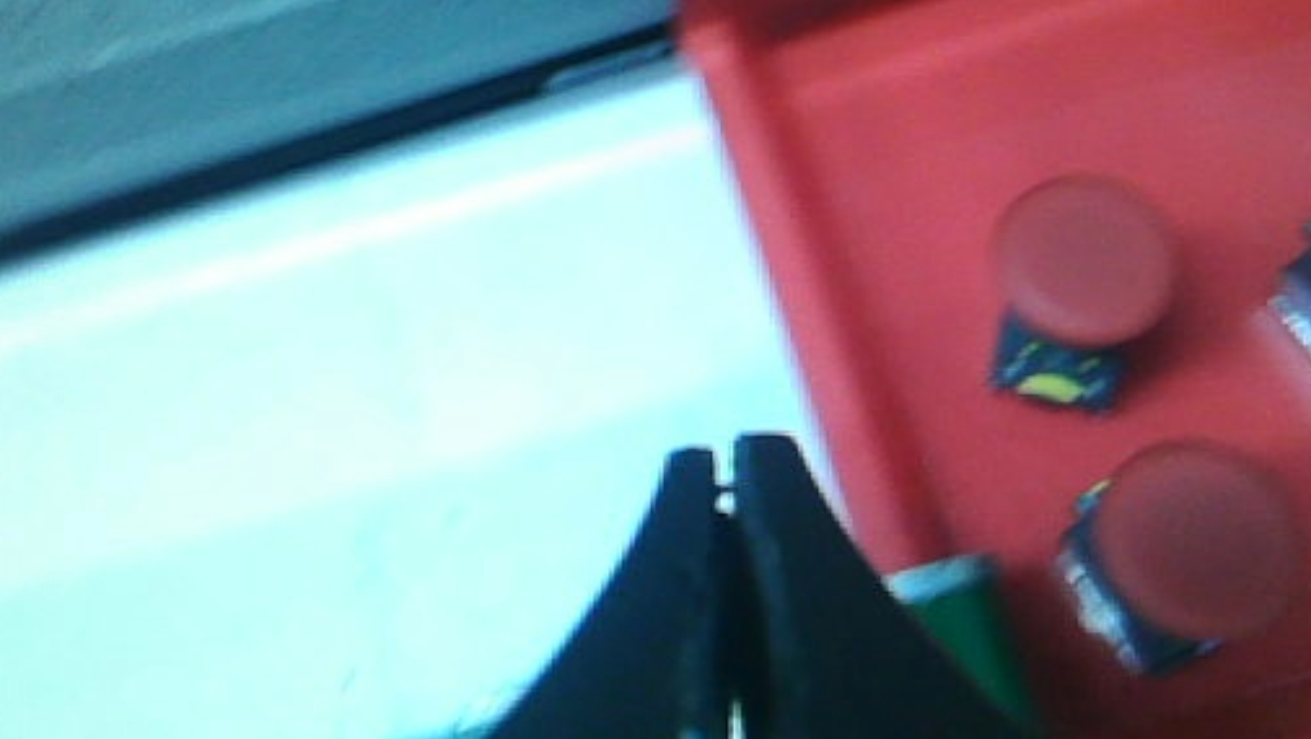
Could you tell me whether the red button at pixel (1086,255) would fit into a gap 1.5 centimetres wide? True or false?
False
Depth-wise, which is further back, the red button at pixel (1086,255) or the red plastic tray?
The red plastic tray
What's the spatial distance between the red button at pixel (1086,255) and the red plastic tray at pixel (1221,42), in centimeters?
About 12.8 centimetres
